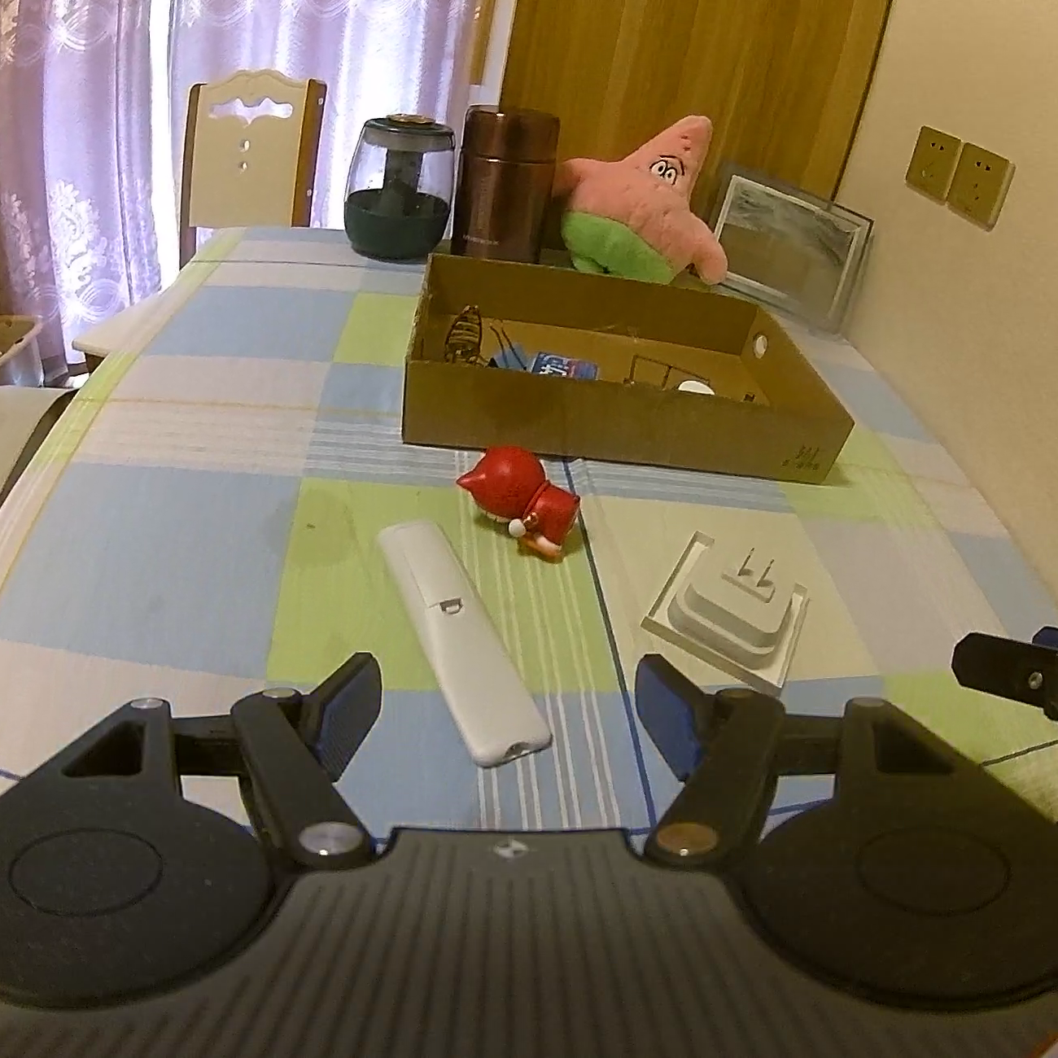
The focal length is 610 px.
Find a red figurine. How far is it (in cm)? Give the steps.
Pixel: (510, 487)
Opposite edges: (482, 457), (565, 537)
Span in pixels = √((565 − 482)² + (537 − 457)²) = 115 px
Physical span ≈ 6.6 cm
Depth = focal length × physical span ÷ span in pixels = 610 × 6.6 ÷ 115 = 35.0 cm
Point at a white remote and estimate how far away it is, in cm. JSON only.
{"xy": [501, 725], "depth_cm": 26.1}
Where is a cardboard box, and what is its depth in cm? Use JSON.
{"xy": [772, 420], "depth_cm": 40.4}
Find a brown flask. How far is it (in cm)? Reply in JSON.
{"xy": [510, 148], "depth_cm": 57.5}
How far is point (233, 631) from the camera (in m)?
0.276
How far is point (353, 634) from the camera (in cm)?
29.1
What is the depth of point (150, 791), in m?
0.061
